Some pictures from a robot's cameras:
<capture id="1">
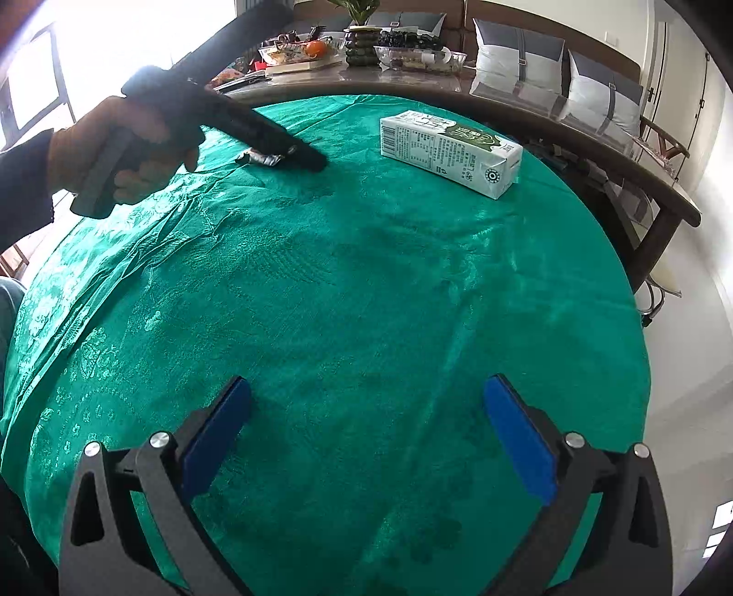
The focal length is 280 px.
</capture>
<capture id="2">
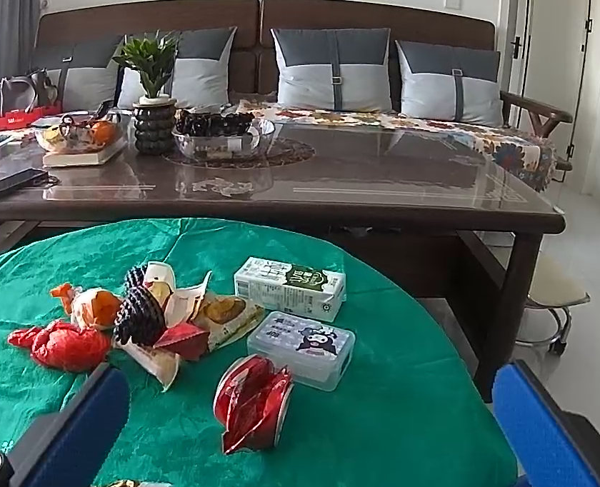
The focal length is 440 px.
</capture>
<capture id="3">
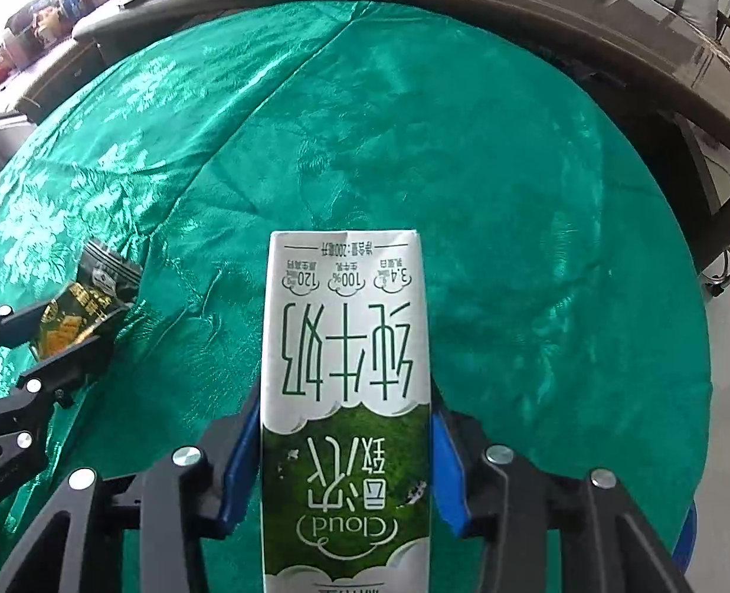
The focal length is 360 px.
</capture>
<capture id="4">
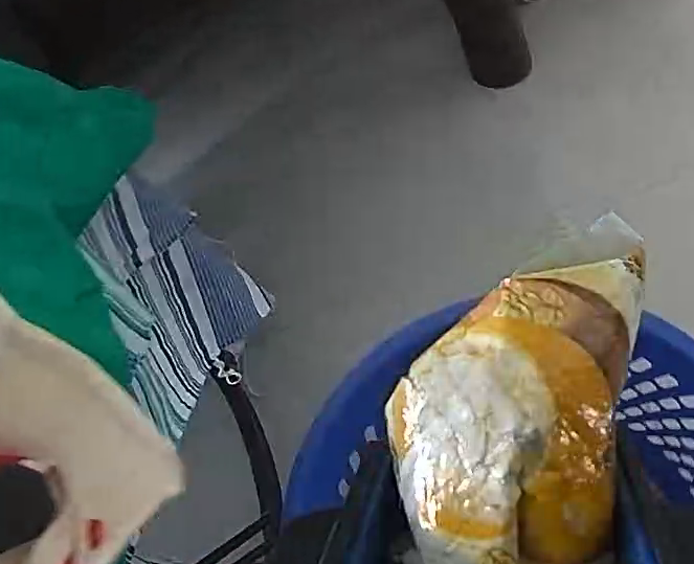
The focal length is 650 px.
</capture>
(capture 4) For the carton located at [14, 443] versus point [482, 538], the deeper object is the carton located at [14, 443].
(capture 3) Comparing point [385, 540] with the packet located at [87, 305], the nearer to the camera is point [385, 540].
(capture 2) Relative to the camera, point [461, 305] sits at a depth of 1094 millimeters.
